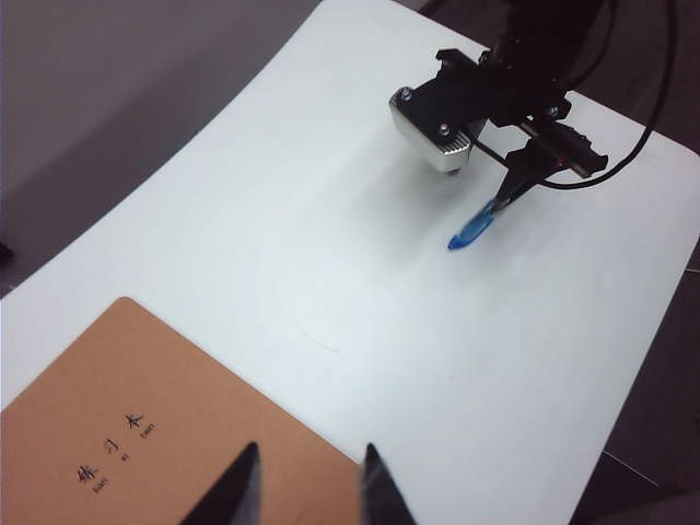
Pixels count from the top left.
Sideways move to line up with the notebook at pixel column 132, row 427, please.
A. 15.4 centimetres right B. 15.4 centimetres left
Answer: B.
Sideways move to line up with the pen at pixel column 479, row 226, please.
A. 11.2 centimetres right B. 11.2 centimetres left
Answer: A.
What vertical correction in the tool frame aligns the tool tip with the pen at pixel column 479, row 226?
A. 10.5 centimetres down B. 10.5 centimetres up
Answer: A.
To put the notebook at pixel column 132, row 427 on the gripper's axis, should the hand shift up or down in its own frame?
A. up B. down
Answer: B.
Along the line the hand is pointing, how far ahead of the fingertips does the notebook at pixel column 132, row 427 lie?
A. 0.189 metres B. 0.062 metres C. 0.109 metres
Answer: A.
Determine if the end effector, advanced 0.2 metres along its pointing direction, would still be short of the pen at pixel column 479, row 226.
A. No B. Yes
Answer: B.
